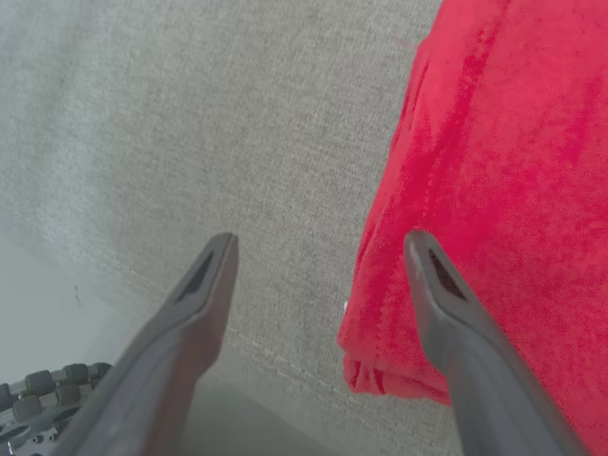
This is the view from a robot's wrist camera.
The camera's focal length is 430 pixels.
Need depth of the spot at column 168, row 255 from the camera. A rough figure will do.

About 0.20 m

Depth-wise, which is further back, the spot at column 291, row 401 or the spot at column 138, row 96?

The spot at column 138, row 96

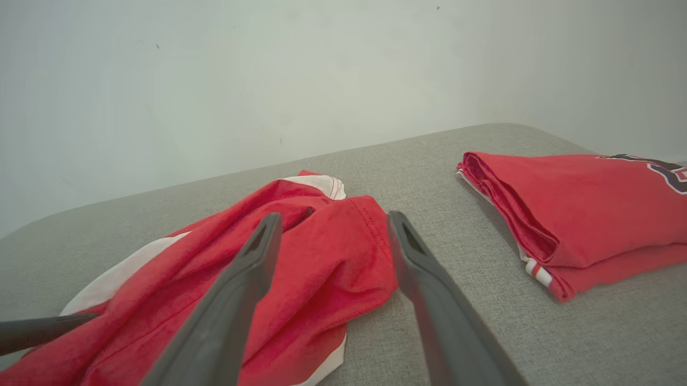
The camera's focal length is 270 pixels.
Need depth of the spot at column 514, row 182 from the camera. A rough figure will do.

About 0.22 m

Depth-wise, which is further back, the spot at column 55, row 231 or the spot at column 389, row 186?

The spot at column 55, row 231

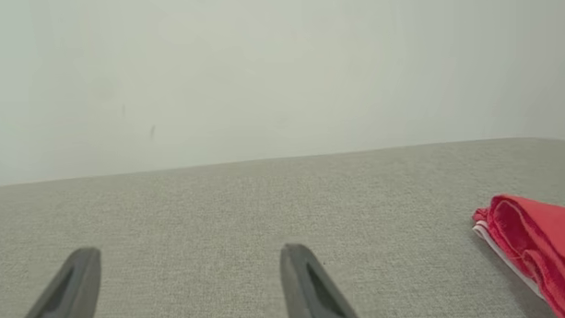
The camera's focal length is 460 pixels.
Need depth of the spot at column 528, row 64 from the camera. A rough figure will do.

About 0.65 m

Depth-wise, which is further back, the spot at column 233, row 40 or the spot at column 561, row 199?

The spot at column 233, row 40

